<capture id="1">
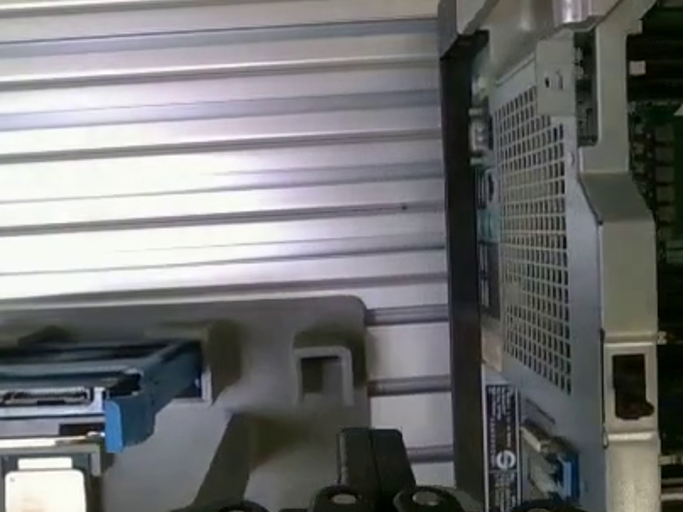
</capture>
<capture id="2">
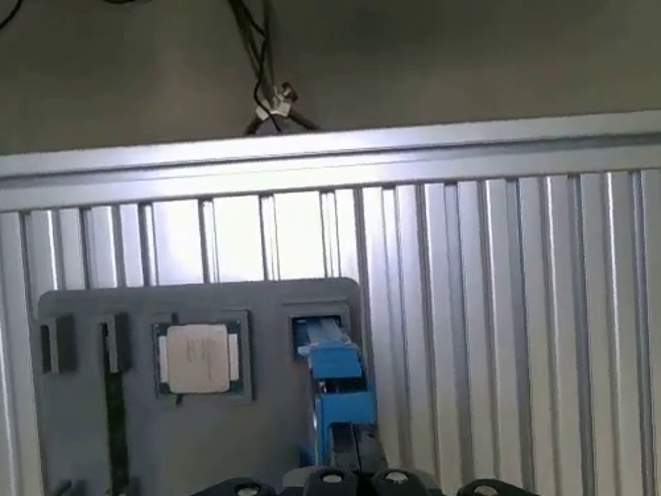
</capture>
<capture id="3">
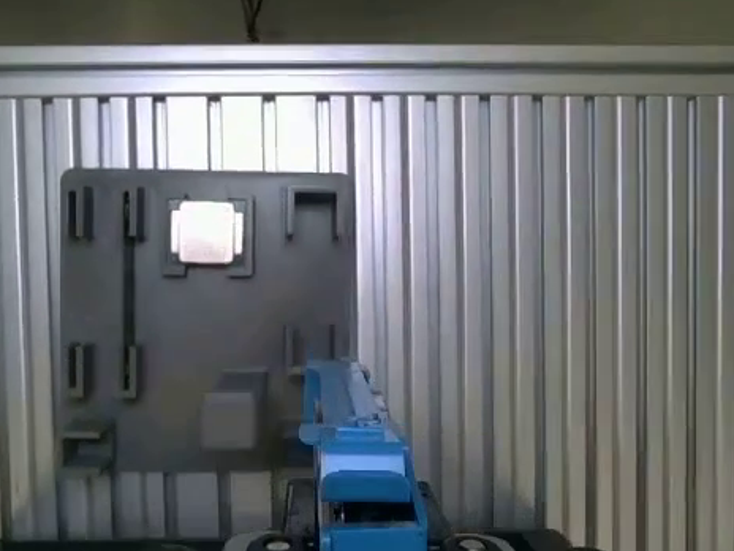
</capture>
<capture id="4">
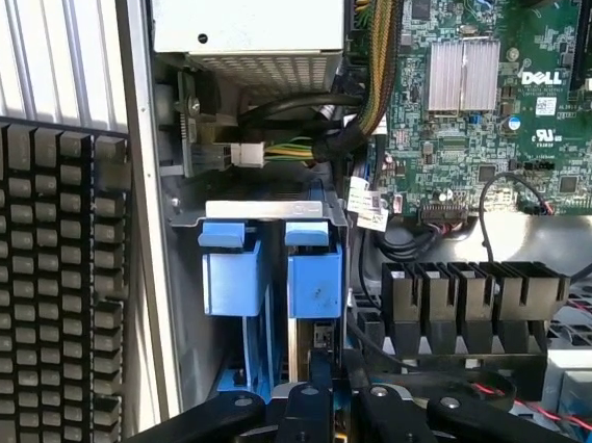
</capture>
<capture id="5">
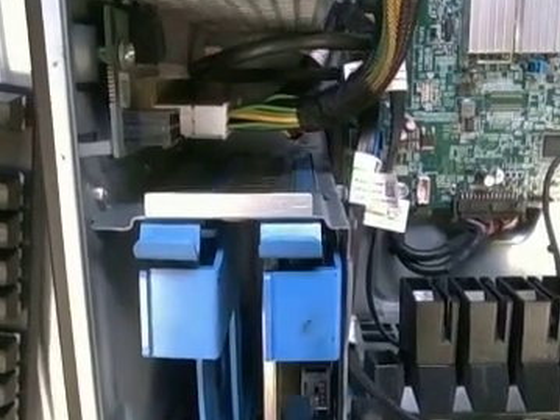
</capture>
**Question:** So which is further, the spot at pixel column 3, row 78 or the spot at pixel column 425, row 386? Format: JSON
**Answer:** {"value": "spot at pixel column 3, row 78"}

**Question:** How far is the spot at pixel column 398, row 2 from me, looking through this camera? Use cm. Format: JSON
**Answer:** {"value_cm": 20.9}

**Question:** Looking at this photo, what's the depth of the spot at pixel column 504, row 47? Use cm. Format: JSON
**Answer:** {"value_cm": 27.7}

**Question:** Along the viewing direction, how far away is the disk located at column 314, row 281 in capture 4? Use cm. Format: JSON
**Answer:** {"value_cm": 16.2}

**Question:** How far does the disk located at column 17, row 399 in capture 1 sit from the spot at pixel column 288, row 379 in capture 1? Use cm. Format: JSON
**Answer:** {"value_cm": 17.1}

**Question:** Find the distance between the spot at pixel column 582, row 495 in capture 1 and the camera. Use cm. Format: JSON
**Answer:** {"value_cm": 22.0}

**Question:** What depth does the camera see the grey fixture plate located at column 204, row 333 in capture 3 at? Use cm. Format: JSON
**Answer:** {"value_cm": 43.4}

